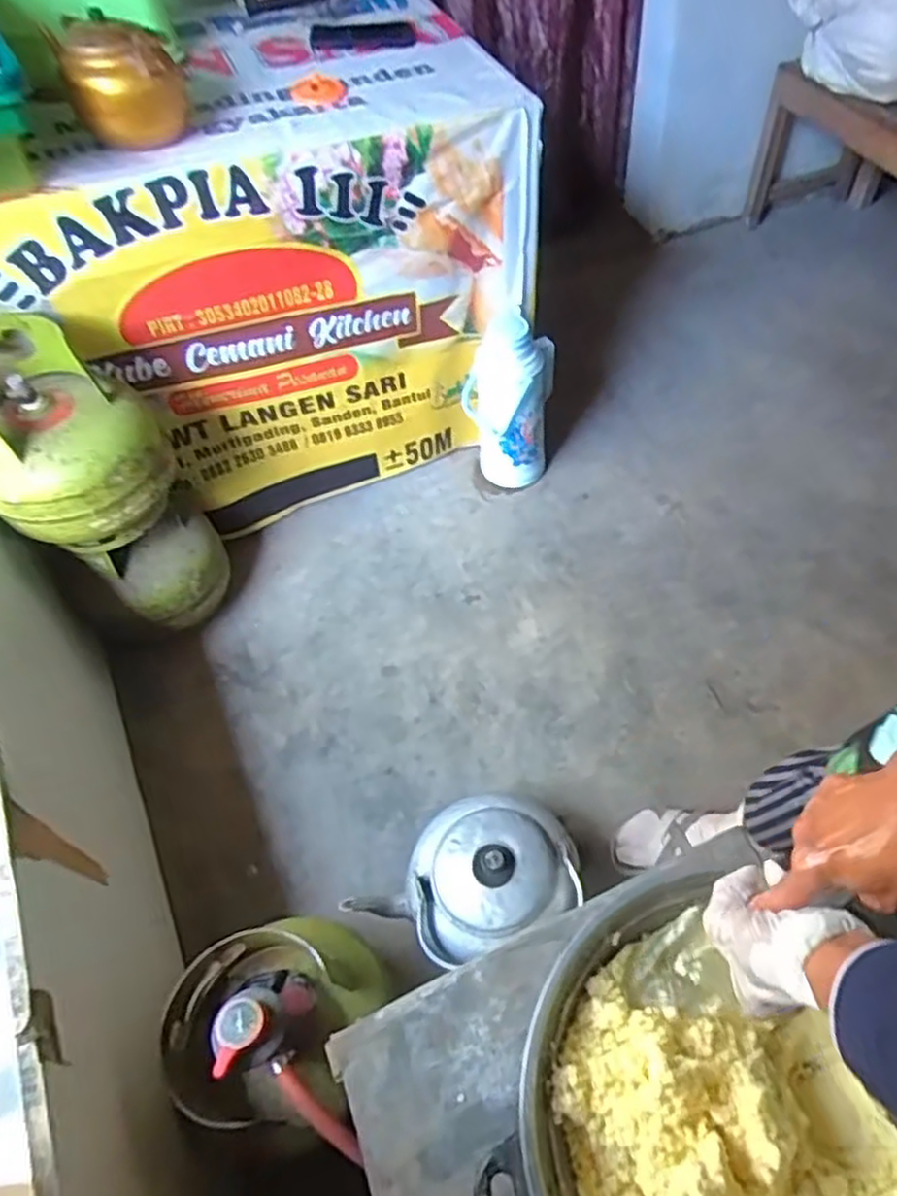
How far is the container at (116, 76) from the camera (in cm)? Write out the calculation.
Edges: (64, 82), (188, 83)
Real size ~ 15.9 cm
Size in the image = sqrt((188 - 64)**2 + (83 - 82)**2) = 124 px
Focal length ~ 700 px
Depth = focal length * real size / size in the image = 700 * 15.9 / 124 = 89.8 cm
